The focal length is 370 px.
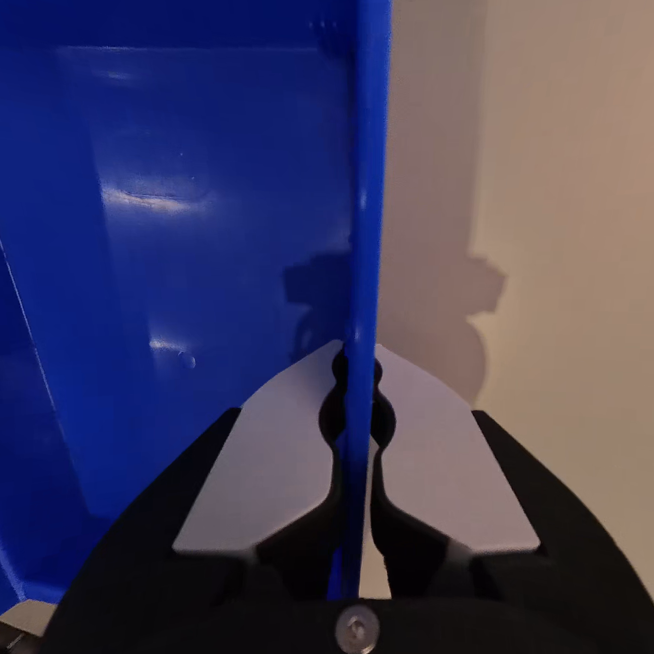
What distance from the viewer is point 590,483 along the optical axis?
0.17m

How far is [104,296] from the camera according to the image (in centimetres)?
19.9

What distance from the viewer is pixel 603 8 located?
0.417 feet

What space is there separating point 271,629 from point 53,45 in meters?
0.21

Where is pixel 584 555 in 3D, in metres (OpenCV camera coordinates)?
(0.044, 0.039, 0.054)

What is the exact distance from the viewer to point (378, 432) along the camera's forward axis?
0.10m

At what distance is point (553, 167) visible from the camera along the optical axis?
0.465 ft

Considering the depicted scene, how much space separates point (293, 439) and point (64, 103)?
0.17 metres

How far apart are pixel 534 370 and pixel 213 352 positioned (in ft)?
0.51

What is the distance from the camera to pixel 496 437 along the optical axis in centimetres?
8.1

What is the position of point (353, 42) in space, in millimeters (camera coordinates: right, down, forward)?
(11, -94, 139)

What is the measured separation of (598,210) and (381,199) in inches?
4.64

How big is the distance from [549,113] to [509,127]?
1.4 centimetres

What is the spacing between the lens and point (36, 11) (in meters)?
0.15

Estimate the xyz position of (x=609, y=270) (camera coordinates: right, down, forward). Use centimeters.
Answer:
(11.8, -2.1, 14.5)

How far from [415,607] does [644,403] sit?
17.3cm

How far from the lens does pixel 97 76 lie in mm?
170

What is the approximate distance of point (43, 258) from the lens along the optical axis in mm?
201
